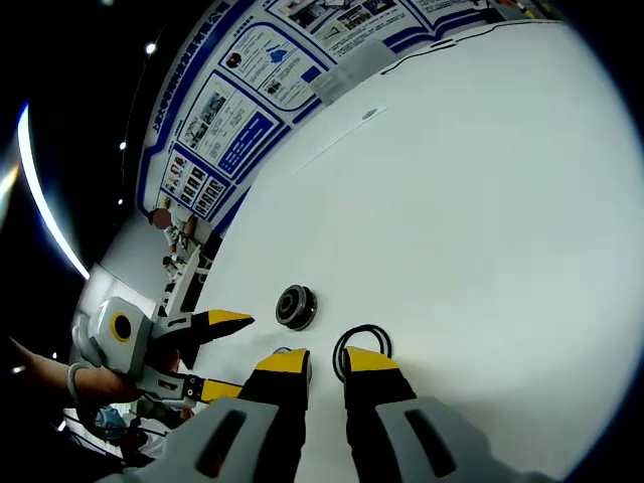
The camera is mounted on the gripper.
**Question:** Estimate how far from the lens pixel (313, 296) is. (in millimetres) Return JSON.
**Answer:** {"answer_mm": 203}

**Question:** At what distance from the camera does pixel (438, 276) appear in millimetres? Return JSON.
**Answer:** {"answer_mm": 126}

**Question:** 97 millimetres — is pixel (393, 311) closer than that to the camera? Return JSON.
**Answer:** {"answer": false}

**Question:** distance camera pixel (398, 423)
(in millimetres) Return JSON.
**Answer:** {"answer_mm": 50}

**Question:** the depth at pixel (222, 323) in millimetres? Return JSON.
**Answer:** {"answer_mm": 189}

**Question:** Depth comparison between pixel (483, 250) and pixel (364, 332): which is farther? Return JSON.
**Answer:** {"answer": "pixel (364, 332)"}

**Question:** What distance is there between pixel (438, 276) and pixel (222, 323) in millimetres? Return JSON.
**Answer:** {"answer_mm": 198}

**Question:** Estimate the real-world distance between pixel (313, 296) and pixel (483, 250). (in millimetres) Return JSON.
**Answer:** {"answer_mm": 153}

